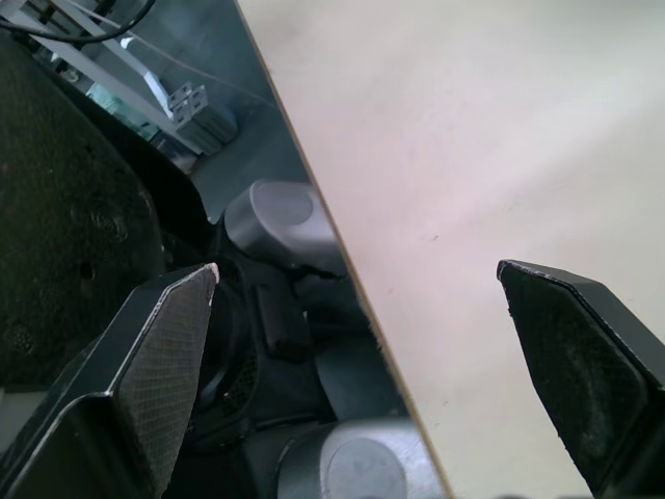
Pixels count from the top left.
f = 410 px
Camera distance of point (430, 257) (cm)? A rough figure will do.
It's about 18 centimetres away.
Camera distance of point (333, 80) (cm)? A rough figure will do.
It's about 25 centimetres away.
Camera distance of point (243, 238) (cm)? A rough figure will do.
It's about 41 centimetres away.
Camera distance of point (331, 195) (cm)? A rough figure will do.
It's about 22 centimetres away.
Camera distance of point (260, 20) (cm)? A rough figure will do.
It's about 33 centimetres away.
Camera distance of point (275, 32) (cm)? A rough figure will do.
It's about 31 centimetres away.
